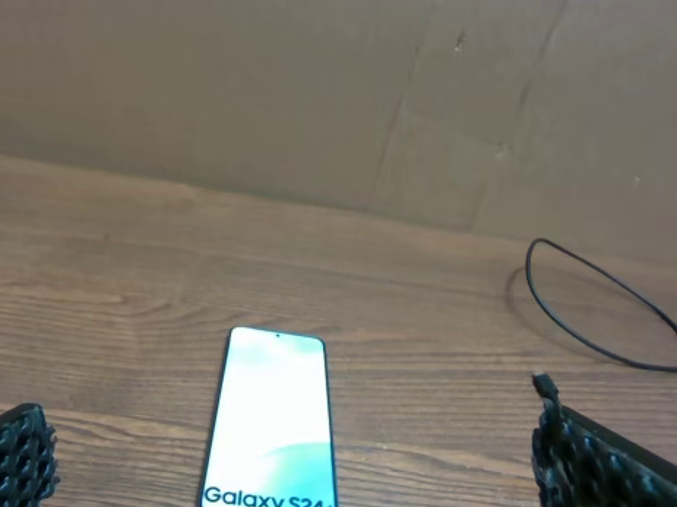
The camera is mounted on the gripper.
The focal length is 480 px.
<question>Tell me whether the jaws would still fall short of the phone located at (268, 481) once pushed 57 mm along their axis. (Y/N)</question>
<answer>Y</answer>
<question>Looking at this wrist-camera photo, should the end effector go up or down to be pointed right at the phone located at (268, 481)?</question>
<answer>down</answer>
